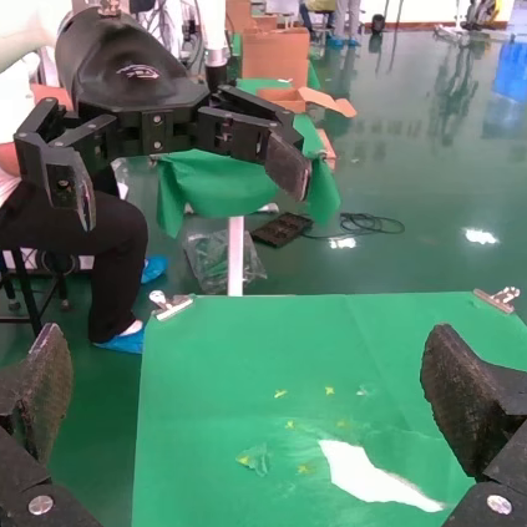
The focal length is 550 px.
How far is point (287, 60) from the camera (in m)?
3.042
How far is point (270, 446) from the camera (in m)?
0.680
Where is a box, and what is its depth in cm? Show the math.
Position in the image: (273, 49)
Endpoints: (243, 55), (308, 58)
Size in the image = sqrt((308 - 243)^2 + (58 - 55)^2) = 65 px
True size: about 36.5 cm
Depth = focal length * true size / size in the image = 550 * 36.5 / 65 = 308.8 cm
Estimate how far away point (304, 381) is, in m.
0.777
